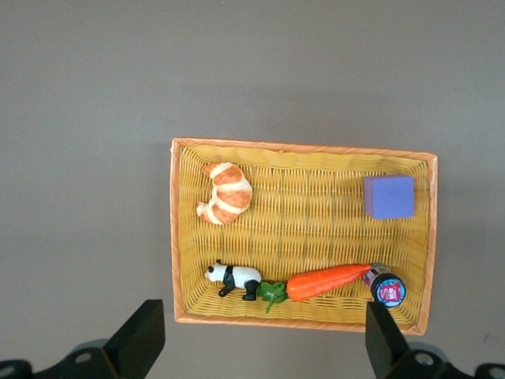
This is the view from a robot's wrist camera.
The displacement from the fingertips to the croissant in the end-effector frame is 7.3 centimetres left, 2.4 centimetres up and 35.7 centimetres forward.
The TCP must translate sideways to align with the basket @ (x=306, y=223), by 4.3 centimetres right.
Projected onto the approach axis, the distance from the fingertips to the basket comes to 41.0 centimetres.
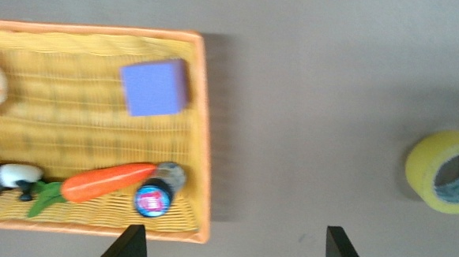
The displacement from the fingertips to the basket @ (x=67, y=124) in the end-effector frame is 26.4 centimetres left, 4.3 centimetres up and 28.3 centimetres forward.
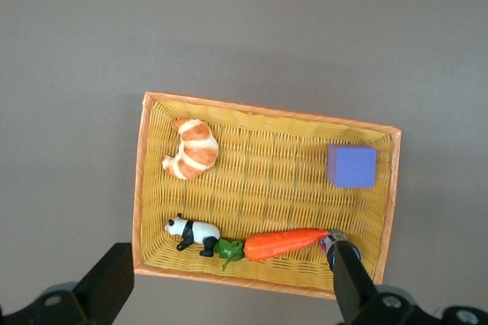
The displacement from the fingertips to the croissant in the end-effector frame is 7.8 centimetres left, 0.6 centimetres up and 36.1 centimetres forward.
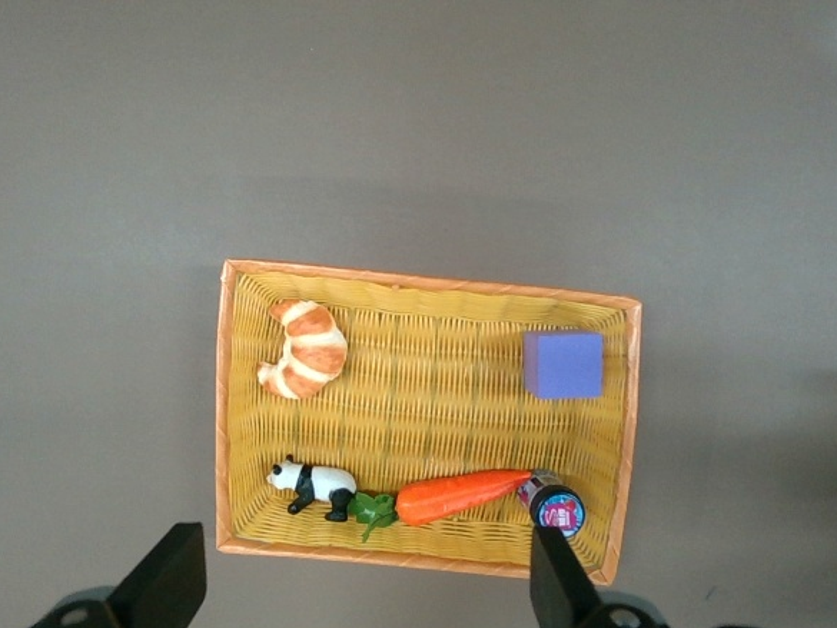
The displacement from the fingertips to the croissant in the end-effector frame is 7.4 centimetres left, 2.2 centimetres up and 36.7 centimetres forward.
